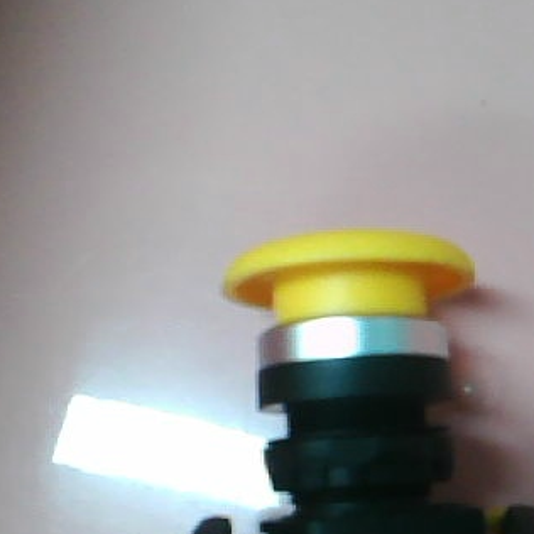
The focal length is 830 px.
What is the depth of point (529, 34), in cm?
16.3
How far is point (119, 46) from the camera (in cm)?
16.4
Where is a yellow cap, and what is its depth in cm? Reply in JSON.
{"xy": [357, 272], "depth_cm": 11.3}
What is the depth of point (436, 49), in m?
0.163
